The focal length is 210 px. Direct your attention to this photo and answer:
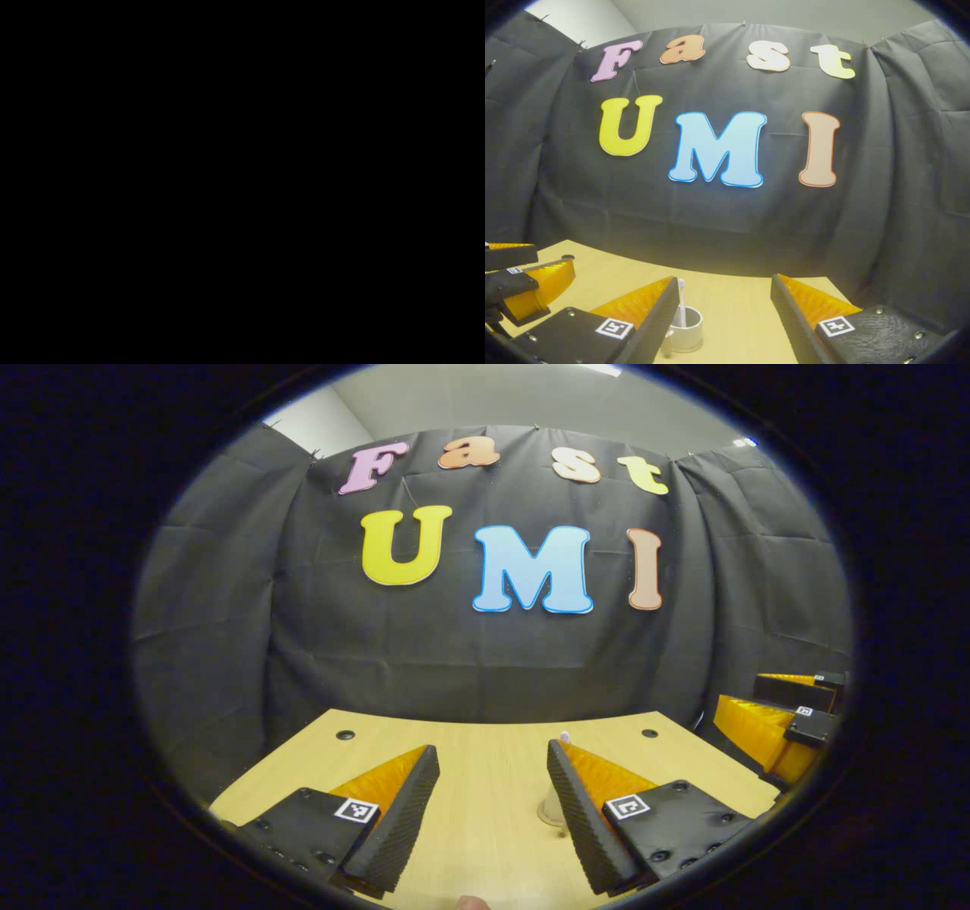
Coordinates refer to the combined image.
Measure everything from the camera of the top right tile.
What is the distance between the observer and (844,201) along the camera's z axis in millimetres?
686

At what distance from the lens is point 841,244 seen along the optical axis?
0.68m

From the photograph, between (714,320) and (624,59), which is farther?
(624,59)

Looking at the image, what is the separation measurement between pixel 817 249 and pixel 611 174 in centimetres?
89.8

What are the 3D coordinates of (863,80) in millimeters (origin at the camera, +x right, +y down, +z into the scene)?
(643, -559, 690)

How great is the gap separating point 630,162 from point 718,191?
384 millimetres

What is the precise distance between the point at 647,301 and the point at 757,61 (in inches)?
37.94

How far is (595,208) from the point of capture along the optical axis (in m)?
0.74

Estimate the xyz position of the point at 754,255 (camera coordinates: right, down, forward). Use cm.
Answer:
(10.1, 30.9, 70.4)

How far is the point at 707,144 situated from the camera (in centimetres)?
73.4

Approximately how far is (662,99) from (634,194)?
1.525 ft

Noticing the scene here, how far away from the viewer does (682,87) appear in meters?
0.76

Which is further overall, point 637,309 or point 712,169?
point 712,169

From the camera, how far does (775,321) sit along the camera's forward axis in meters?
0.37

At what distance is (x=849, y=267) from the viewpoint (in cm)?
67.4

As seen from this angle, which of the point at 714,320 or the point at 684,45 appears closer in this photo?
the point at 714,320

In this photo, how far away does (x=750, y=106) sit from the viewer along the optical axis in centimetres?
73.4
